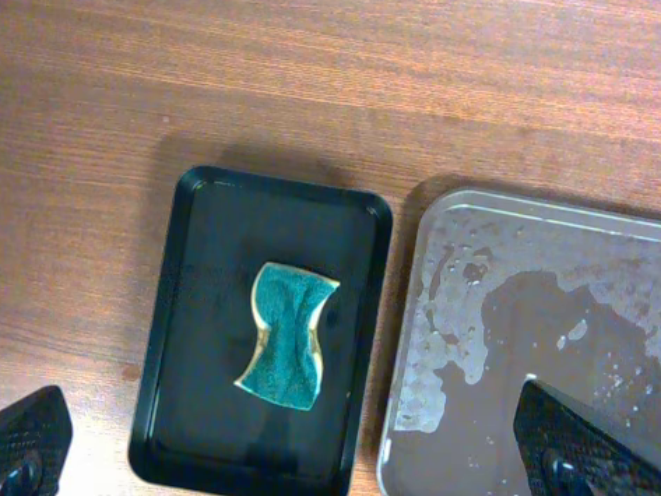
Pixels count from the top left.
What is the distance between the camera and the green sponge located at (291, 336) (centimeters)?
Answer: 39.0 cm.
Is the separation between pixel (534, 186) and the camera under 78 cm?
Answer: Yes.
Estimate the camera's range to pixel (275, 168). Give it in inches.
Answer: 16.9 in.
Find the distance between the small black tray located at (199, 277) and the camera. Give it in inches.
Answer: 16.3 in.
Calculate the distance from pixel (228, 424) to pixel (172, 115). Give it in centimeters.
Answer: 29.6 cm.
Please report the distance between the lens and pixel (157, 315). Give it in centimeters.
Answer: 39.6 cm.
